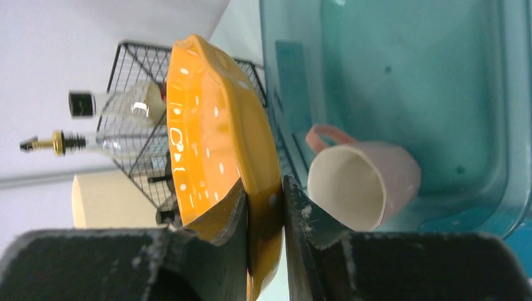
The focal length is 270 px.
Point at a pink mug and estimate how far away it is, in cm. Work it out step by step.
Location: (364, 174)
Opposite edges: (310, 168), (411, 198)
Apparent size = sqrt((411 - 310)**2 + (198 - 168)**2) = 105 px
Actual size ~ 9.7 cm
Distance from the camera = focal length * actual size / apparent size = 270 * 9.7 / 105 = 24.9 cm
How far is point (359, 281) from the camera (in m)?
0.031
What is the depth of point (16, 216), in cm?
76.3
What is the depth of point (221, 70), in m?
0.130
